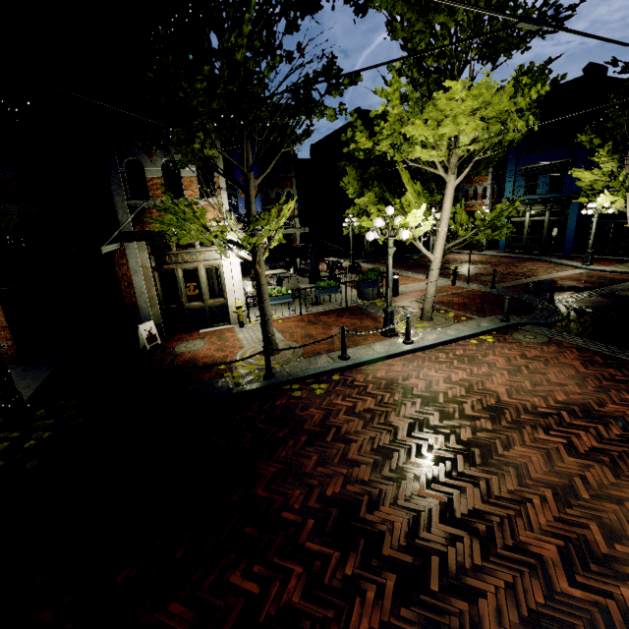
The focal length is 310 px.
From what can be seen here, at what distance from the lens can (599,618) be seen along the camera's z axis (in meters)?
2.86

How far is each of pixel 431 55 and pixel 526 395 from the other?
7576 millimetres

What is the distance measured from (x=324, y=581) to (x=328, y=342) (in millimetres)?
6348

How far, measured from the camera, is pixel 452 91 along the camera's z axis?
247 inches

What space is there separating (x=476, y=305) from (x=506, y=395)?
642 centimetres

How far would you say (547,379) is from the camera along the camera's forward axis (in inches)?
268

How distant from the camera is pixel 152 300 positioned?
33.3ft

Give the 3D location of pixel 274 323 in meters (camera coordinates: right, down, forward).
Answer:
(-1.44, 0.34, 11.34)

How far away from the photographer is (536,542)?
354 cm

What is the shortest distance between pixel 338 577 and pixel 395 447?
7.14 feet

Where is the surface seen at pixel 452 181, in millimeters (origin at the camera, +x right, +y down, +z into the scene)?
(3845, -3708, 8758)

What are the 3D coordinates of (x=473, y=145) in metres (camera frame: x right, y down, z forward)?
(3.90, -4.14, 7.72)

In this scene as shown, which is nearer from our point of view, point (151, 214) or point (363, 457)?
point (363, 457)

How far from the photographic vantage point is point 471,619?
2.91 meters

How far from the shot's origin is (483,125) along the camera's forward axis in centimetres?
717

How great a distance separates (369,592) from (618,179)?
2096 centimetres

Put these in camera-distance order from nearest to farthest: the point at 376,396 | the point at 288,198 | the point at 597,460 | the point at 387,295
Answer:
the point at 597,460 → the point at 376,396 → the point at 387,295 → the point at 288,198

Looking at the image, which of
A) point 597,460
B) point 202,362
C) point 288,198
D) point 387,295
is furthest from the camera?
point 288,198

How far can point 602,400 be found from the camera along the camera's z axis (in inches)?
236

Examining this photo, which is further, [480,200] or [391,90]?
[480,200]

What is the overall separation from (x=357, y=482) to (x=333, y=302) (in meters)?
9.63

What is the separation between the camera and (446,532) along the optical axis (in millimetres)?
3719

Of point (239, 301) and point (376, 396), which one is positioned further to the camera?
point (239, 301)
